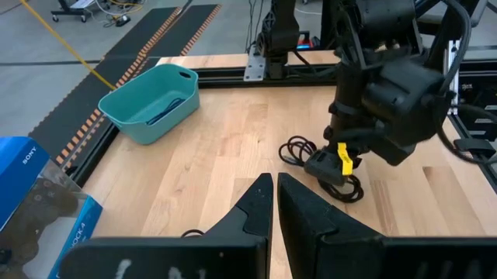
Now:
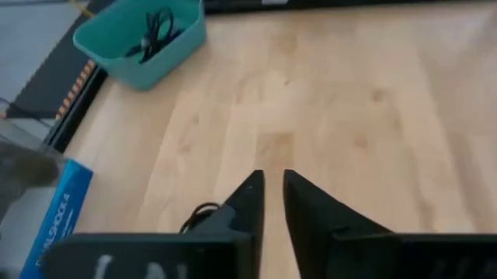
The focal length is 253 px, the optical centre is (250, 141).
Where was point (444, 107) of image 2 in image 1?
[371, 160]
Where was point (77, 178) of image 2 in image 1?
[92, 211]
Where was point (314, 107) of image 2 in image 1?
[277, 159]
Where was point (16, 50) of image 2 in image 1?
[23, 105]
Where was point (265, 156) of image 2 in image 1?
[239, 196]
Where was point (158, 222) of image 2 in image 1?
hidden
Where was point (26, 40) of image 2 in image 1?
[34, 96]
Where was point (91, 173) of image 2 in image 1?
[101, 208]
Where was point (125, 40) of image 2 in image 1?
[136, 106]
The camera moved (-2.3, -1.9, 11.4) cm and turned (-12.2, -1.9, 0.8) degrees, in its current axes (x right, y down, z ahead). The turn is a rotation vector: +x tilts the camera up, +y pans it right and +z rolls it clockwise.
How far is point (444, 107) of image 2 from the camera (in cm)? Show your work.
Match in image 1: (371, 160)
Lens distortion: small
Without the rotation = (371, 160) rotated by (12.2, 1.9, -0.8) degrees = (382, 104)
Disparity in x = 382 - 444 = -62 px
Pixels from centre = 382 - 250 = 132 px
Depth = (focal length * move right - pixels from centre * move ahead) / disparity = (253 * (-2.3) - 132 * 11.4) / (-62) = (-581.9 - 1504.8) / (-62) = -2086.7 / (-62) = 33.7 cm
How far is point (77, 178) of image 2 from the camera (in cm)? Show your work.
Match in image 1: (92, 211)
Lens distortion: small
Without the rotation = (92, 211) rotated by (12.2, 1.9, -0.8) degrees = (109, 157)
Disparity in x = 109 - 77 = 32 px
Pixels from centre = 109 - 250 = -141 px
Depth = (focal length * move right - pixels from centre * move ahead) / disparity = (253 * (-2.3) - (-141) * 11.4) / 32 = (-581.9 - (-1607.4)) / 32 = 1025.5 / 32 = 32.0 cm
